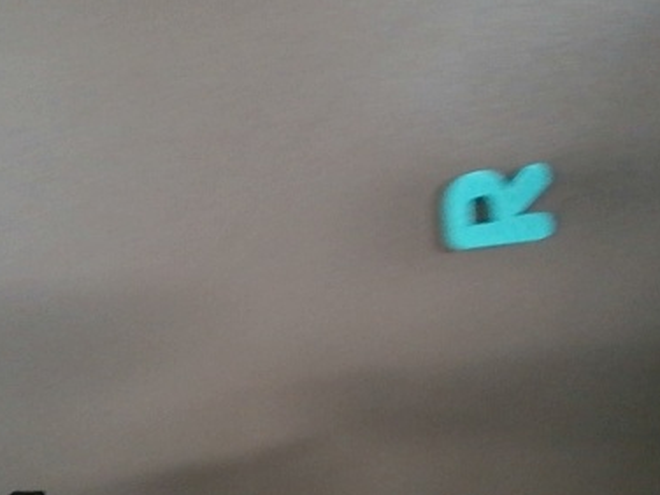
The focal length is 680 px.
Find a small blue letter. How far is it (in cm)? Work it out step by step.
Location: (506, 200)
Opposite edges: (492, 170), (502, 245)
Size in pixels = √((502 − 492)² + (245 − 170)²) = 76 px
True size ≈ 2.5 cm
Distance = focal length × true size ÷ size in pixels = 680 × 2.5 ÷ 76 = 22.4 cm
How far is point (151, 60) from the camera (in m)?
0.22
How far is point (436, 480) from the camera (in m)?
0.24
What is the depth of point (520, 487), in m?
0.24
